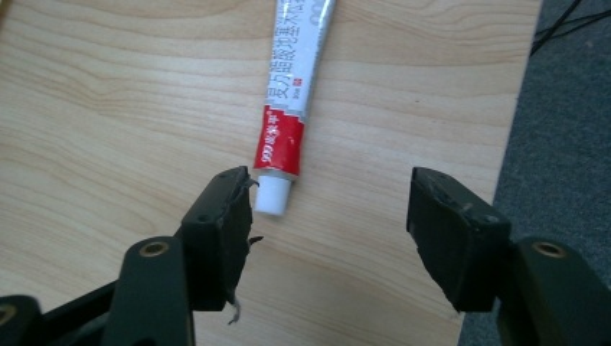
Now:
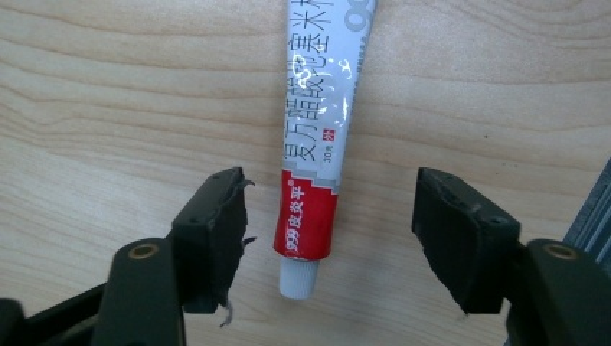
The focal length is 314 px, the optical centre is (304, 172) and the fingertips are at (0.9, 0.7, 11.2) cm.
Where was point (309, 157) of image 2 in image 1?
[283, 96]
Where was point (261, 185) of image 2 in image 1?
[250, 138]
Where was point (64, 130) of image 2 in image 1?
[114, 98]
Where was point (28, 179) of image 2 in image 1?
[75, 134]
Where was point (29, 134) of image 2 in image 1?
[88, 101]
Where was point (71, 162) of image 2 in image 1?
[112, 121]
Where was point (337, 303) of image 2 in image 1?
[309, 246]
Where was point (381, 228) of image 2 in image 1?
[343, 173]
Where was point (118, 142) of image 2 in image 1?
[152, 106]
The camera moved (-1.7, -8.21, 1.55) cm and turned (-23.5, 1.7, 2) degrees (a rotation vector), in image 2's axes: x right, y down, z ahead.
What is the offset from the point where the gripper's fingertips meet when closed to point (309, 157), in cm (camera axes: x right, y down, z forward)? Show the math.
In image 1: (283, 96)
Lens distortion: small
Without the rotation = (283, 96) rotated by (23.5, -1.7, -2) degrees = (262, -65)
Shift in y = -65 - 157 = -222 px
Pixels from centre = -65 - 172 = -237 px
Depth = (focal length · move down - pixels from centre · move ahead) / shift = (314 · (-8.21) - (-237) · 1.55) / (-222) = (-2577.94 - (-367.35)) / (-222) = -2210.59 / (-222) = 10.0 cm
Right of the camera = (x - centre x) · depth / focal length = (309 - 304) · 10.0 / 314 = 0.2 cm
Down from the camera = (y - centre y) · depth / focal length = (157 - 172) · 10.0 / 314 = -0.5 cm
From the fingertips = (right, down, depth) - fingertips = (0.2, -0.5, 10.0) - (0.9, 0.7, 11.2) = (-0.7, -1.2, -1.2) cm
Between the fingers? maybe
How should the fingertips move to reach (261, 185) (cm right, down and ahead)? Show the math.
In image 1: (250, 138)
Lens distortion: small
Without the rotation = (250, 138) rotated by (23.5, -1.7, -2) degrees = (228, -5)
Shift in y = -5 - 185 = -190 px
Pixels from centre = -5 - 172 = -177 px
Depth = (focal length · move down - pixels from centre · move ahead) / shift = (314 · (-8.21) - (-177) · 1.55) / (-190) = (-2577.94 - (-274.35)) / (-190) = -2303.59 / (-190) = 12.1 cm
Right of the camera = (x - centre x) · depth / focal length = (261 - 304) · 12.1 / 314 = -1.7 cm
Down from the camera = (y - centre y) · depth / focal length = (185 - 172) · 12.1 / 314 = 0.5 cm
From the fingertips = (right, down, depth) - fingertips = (-1.7, 0.5, 12.1) - (0.9, 0.7, 11.2) = (-2.6, -0.2, 0.9) cm
Between the fingers? maybe
